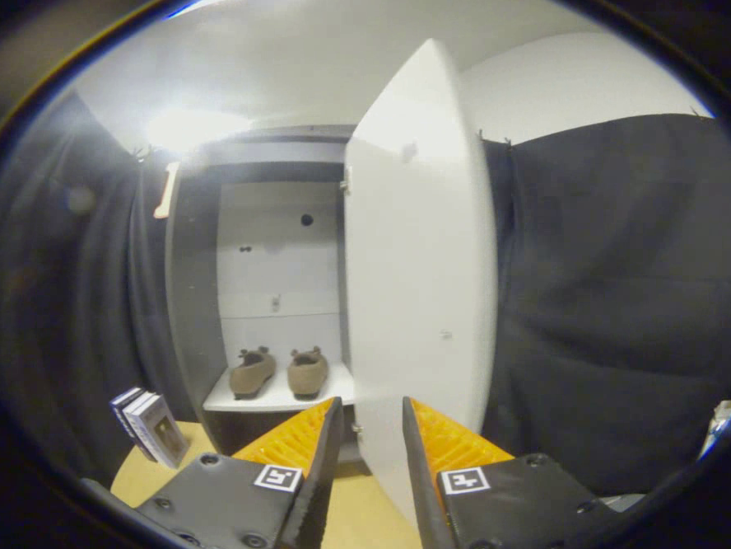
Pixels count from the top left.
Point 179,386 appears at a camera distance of 82.5 centimeters.
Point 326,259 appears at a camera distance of 79.1 centimeters.
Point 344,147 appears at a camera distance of 52.1 centimeters.
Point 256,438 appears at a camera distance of 55.2 centimeters.
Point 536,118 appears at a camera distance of 88.2 centimeters.
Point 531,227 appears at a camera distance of 96.7 centimeters.
